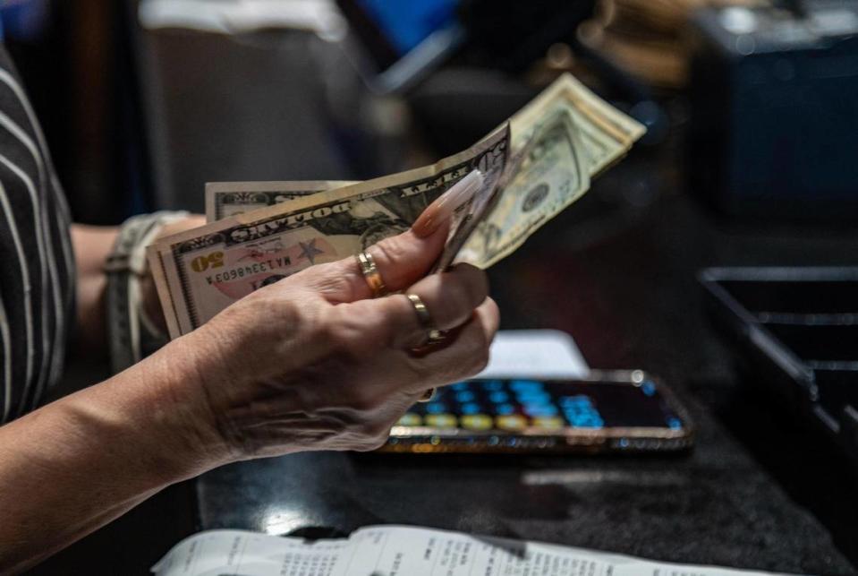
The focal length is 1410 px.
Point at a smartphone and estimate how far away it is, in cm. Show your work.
Pixel: (547, 416)
Edge pixels: (394, 426), (686, 413)
Span in pixels = √((686 − 394)² + (426 − 413)²) = 292 px
Real span ≈ 13.0 cm
Distance = focal length × real span ÷ span in pixels = 1410 × 13.0 ÷ 292 = 62.8 cm
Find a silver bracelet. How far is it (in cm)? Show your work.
Pixel: (127, 291)
Edge pixels: (122, 370), (143, 214)
Span in pixels = √((143 − 122)² + (370 − 214)²) = 157 px
Real span ≈ 7.2 cm
Distance = focal length × real span ÷ span in pixels = 1410 × 7.2 ÷ 157 = 64.7 cm
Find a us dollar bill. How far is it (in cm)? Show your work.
Pixel: (311, 232)
Edge pixels: (158, 288), (505, 165)
Span in pixels = √((505 − 158)² + (288 − 165)²) = 368 px
Real span ≈ 13.7 cm
Distance = focal length × real span ÷ span in pixels = 1410 × 13.7 ÷ 368 = 52.5 cm
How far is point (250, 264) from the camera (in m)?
0.530
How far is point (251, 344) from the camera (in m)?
0.473
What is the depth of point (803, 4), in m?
0.923
